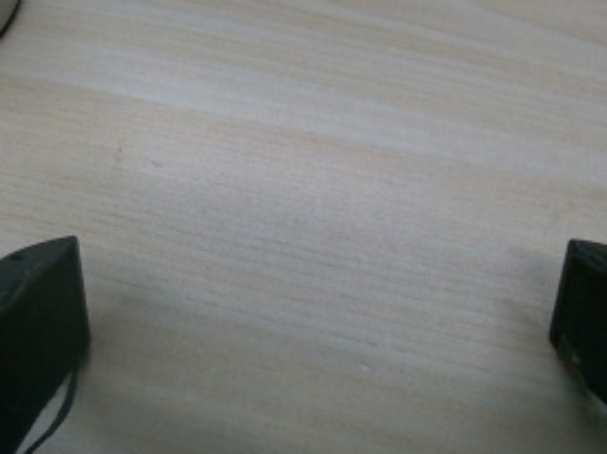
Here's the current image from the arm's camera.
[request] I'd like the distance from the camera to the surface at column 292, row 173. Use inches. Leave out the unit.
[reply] 4.5
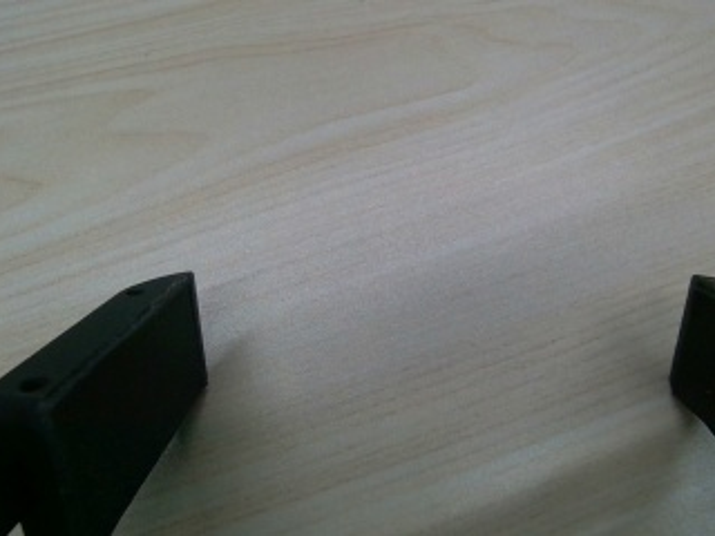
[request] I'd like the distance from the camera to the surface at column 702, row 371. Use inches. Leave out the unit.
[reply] 3.0
